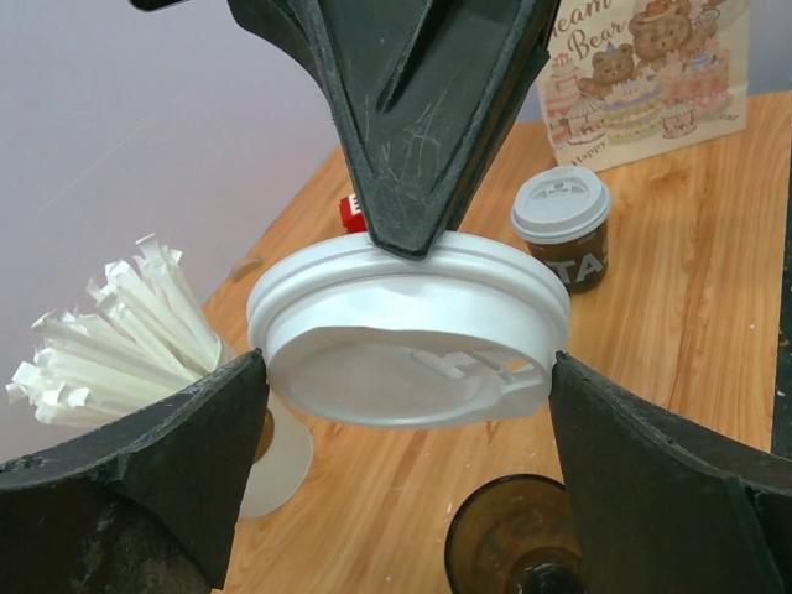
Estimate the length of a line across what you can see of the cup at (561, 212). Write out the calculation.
Actual size ≈ 10.6 cm
Endpoints: (529, 180), (608, 259)
Size in pixels = √((608 − 529)² + (259 − 180)²) = 112 px
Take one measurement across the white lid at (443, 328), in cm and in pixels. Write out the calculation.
Actual size ≈ 8.2 cm
Endpoints: (249, 332), (567, 327)
Size in pixels = √((567 − 249)² + (332 − 327)²) = 318 px
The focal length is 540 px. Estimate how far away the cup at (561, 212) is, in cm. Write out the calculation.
Distance = focal length × actual size / size in pixels = 540 × 10.6 / 112 = 51.1 cm
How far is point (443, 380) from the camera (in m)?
0.145
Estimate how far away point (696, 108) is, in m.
0.595
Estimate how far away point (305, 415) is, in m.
0.559
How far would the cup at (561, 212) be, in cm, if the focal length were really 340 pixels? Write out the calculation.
Distance = focal length × actual size / size in pixels = 340 × 10.6 / 112 = 32.2 cm
